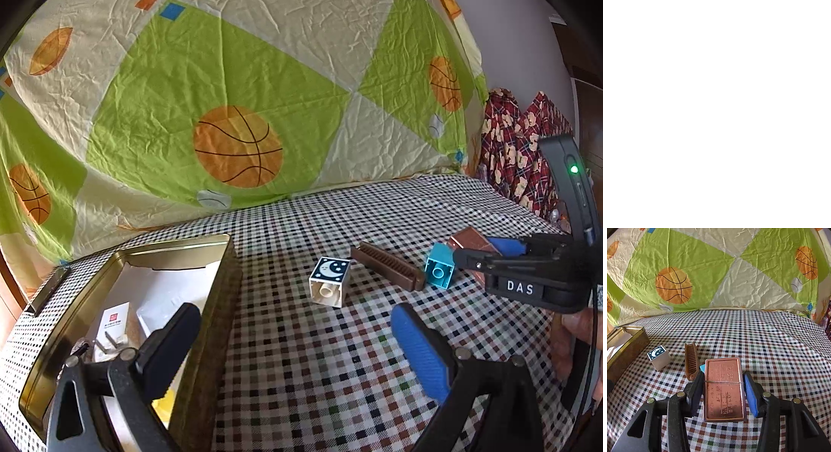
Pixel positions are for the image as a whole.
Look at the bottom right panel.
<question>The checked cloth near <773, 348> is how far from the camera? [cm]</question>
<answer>21.6 centimeters</answer>
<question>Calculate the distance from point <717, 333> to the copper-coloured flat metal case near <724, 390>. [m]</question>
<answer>0.191 meters</answer>
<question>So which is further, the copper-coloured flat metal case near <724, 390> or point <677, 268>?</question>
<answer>Point <677, 268></answer>
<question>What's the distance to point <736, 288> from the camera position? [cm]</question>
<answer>34.0 centimeters</answer>
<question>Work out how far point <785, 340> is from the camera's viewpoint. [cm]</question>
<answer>23.6 centimeters</answer>
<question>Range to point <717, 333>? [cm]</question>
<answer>27.6 centimeters</answer>
